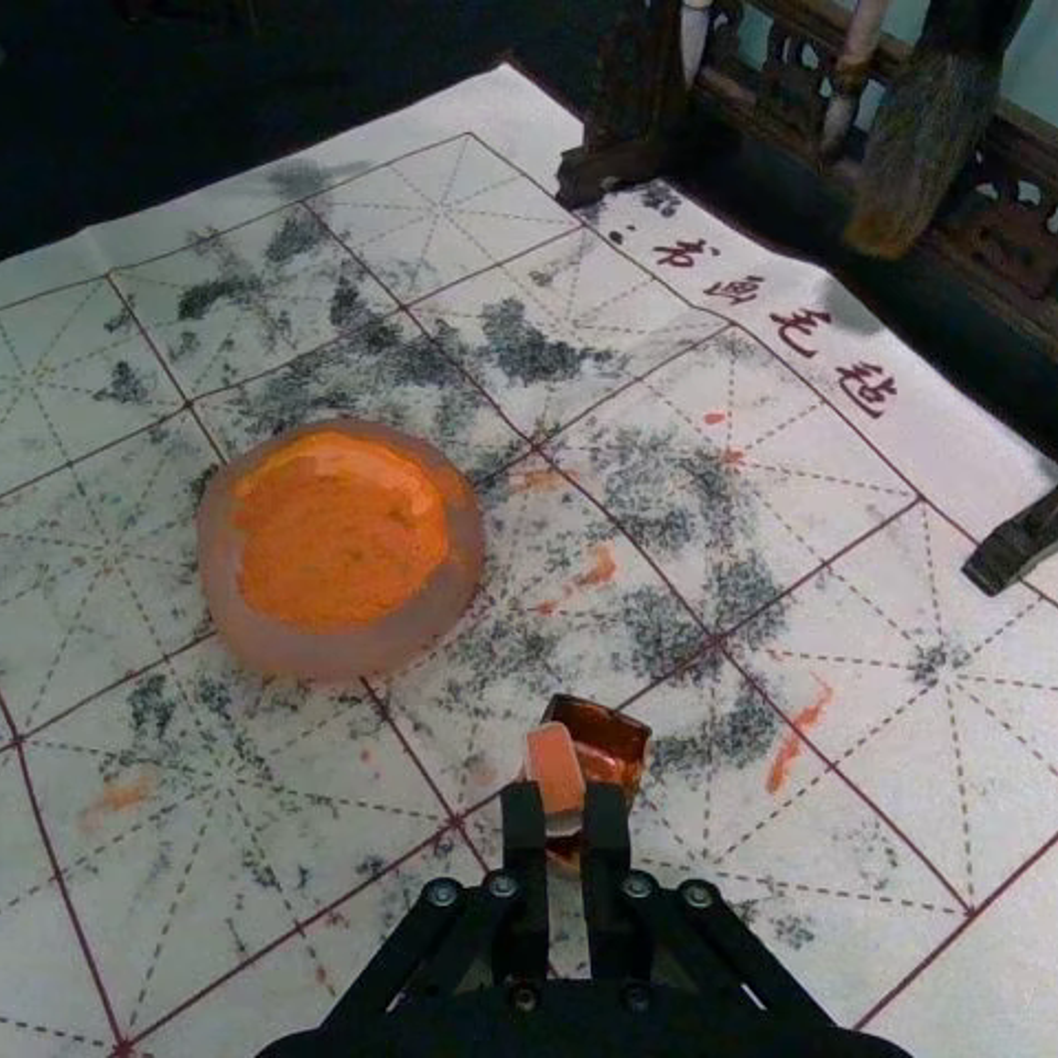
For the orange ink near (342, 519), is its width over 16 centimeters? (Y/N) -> N
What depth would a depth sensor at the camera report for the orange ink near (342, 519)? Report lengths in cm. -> The z-distance from the camera to the orange ink near (342, 519) is 29.3 centimeters.
